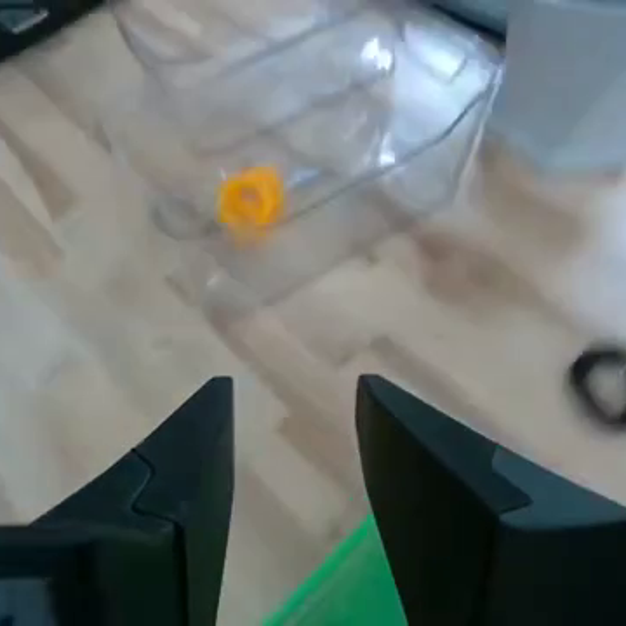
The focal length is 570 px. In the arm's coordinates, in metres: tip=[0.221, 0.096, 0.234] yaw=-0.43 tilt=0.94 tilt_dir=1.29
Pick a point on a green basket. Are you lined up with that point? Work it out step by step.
Green basket: pixel (346, 597)
Going straight down, the gripper lands at: (354, 567)
Offset right in the picture ≈ -0.006 m
Offset up in the picture ≈ -0.011 m
Picture right, in the arm's axes = (cos(yaw), sin(yaw)) = (cos(-0.43), sin(-0.43)) = (0.909, -0.417)
Picture up, in the arm's axes = (-sin(yaw), cos(yaw)) = (0.417, 0.909)
Move = offset right * picture right + offset up * picture up = -0.006 * (0.909, -0.417) + (-0.011) * (0.417, 0.909) = (-0.010, -0.007) m
Goal = tip + move = (0.221, 0.096) + (-0.010, -0.007) = (0.211, 0.089) m
Length of the move = sqrt((-0.010)^2 + (-0.007)^2) = 0.012 m
Lined up (within 0.02 m)? 0.012 < 0.02, so yes
